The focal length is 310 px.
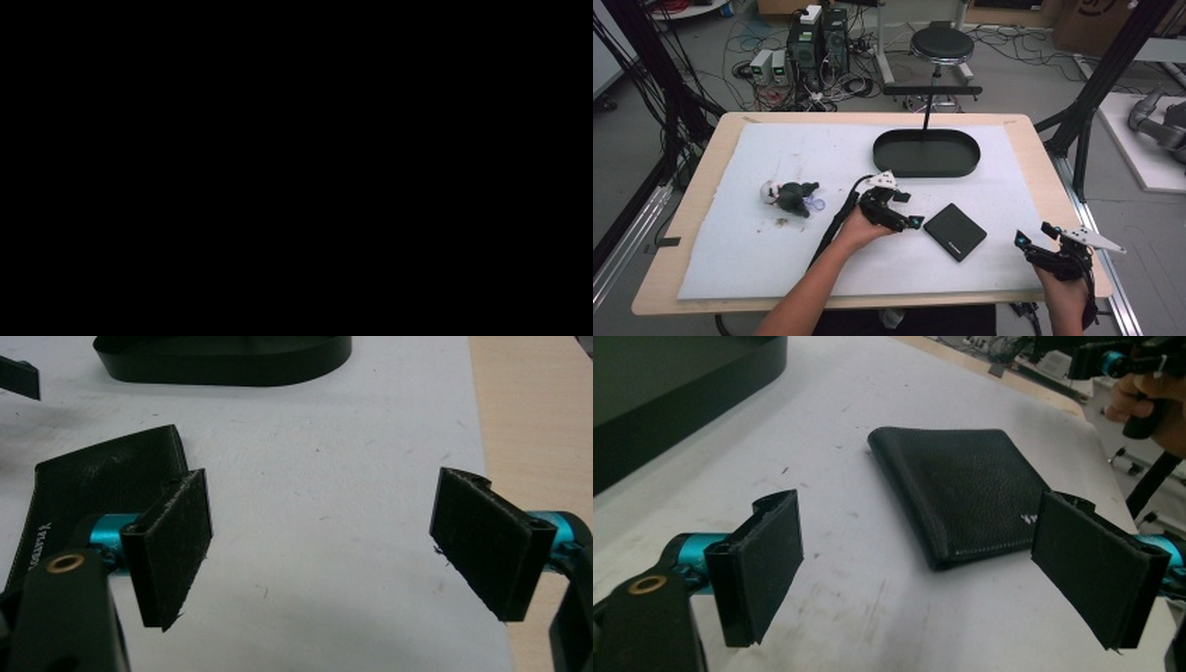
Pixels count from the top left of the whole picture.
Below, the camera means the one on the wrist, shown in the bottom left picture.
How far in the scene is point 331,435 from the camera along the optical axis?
0.23 meters

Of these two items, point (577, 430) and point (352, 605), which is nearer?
point (352, 605)

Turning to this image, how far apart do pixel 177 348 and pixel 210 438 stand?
22.0 cm

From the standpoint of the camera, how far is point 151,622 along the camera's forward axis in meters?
0.07

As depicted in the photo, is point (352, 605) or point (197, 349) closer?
point (352, 605)

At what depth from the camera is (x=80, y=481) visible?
7.69 inches

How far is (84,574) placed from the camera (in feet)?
0.21

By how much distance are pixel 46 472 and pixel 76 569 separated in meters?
0.19

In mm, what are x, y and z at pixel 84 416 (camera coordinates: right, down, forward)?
(-199, -82, 292)

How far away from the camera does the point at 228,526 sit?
180 mm

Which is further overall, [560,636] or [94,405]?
[94,405]

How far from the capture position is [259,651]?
130 millimetres

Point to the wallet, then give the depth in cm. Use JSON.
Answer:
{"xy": [99, 477], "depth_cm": 19.6}

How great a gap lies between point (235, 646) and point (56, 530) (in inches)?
4.77

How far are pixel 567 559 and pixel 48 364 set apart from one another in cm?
54.8

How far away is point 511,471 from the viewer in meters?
0.21

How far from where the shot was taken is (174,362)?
302 mm

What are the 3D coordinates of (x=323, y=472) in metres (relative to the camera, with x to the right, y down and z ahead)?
(0.017, -0.020, 0.205)
